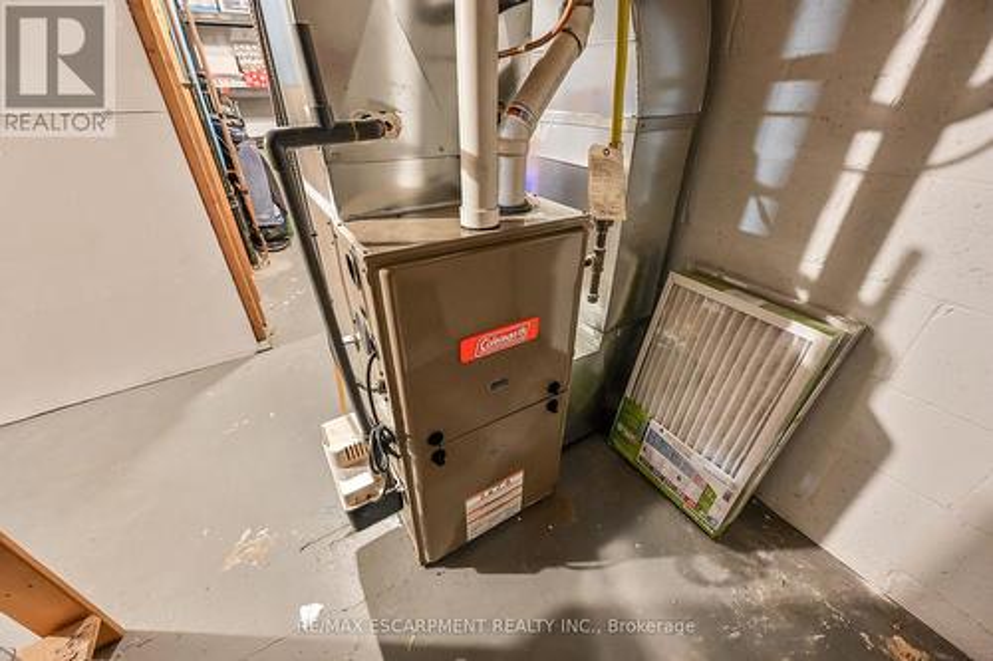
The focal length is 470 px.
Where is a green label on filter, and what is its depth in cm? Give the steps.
Position in the image: (666, 465)
Edge pixels: (618, 411), (719, 525)
Span in the image = √((719 - 618)² + (525 - 411)²) = 152 px
Physical span ≈ 44.5 cm
Depth = focal length · physical span / span in the image = 470 · 44.5 / 152 = 137.6 cm
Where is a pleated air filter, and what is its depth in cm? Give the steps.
Position in the image: (721, 390)
Edge pixels: (662, 489), (777, 300)
Span in the image = √((777 - 662)² + (489 - 300)²) = 221 px
Physical span ≈ 57.9 cm
Depth = focal length · physical span / span in the image = 470 · 57.9 / 221 = 123.1 cm
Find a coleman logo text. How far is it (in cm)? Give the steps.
Position in the image: (497, 340)
Edge pixels: (459, 354), (537, 326)
Span in the image = √((537 - 459)² + (354 - 326)²) = 83 px
Physical span ≈ 16.8 cm
Depth = focal length · physical span / span in the image = 470 · 16.8 / 83 = 95.1 cm
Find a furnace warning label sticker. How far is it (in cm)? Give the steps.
Position in the image: (493, 505)
Edge pixels: (465, 530), (523, 479)
Span in the image = √((523 - 465)² + (530 - 479)²) = 77 px
Physical span ≈ 20.4 cm
Depth = focal length · physical span / span in the image = 470 · 20.4 / 77 = 124.5 cm
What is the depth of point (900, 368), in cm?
101.6
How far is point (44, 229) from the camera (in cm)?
153.6
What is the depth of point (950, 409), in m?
0.965
